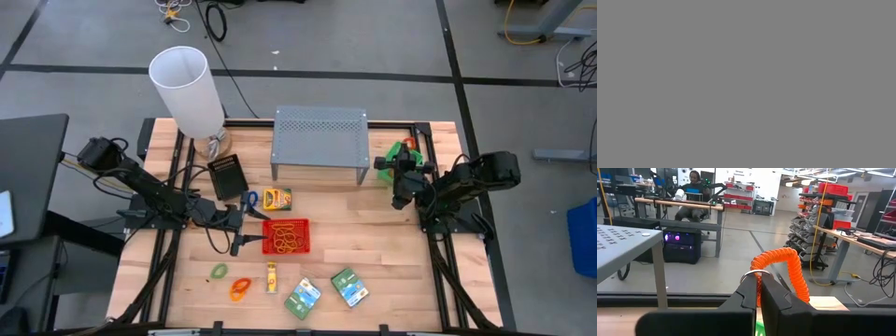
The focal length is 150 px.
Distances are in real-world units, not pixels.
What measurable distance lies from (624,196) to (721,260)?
199.6cm

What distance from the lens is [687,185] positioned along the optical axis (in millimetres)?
2449

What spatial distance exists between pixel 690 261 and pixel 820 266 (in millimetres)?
2115

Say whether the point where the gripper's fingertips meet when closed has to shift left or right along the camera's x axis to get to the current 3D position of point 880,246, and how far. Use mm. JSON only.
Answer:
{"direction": "right", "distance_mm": 1173}

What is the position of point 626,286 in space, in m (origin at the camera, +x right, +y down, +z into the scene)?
(-1.230, 0.352, 1.571)

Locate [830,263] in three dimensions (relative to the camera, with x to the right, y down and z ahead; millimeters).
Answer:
(1579, 184, 2788)

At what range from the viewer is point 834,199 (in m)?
2.209

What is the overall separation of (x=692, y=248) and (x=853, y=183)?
497.2 centimetres

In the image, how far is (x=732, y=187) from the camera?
477.9 centimetres

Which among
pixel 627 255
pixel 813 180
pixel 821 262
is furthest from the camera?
pixel 813 180

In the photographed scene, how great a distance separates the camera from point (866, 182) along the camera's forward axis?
4271 mm

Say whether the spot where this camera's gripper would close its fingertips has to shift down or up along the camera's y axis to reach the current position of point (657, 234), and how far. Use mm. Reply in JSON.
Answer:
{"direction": "up", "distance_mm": 45}

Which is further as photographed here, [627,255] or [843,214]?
[843,214]

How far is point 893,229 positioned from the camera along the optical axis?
3389 millimetres

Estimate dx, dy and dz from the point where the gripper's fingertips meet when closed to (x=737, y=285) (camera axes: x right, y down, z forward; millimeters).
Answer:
(-107, 391, 1791)

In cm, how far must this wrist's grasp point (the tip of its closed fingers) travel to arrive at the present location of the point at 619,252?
13.3

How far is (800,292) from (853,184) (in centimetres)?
576.7

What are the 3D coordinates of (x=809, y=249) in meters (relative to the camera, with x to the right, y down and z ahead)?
(1.063, -0.058, 2.477)

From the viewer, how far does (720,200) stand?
284.4cm

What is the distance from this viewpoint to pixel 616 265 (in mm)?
133

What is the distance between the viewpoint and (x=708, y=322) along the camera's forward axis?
3.4 cm

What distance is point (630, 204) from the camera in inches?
104.21

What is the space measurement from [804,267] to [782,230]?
7.226 feet

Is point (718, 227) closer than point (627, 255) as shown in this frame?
No

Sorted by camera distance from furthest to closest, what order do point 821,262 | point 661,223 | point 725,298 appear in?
point 821,262 > point 661,223 > point 725,298

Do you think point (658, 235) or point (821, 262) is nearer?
point (658, 235)

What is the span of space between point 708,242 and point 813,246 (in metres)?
2.032
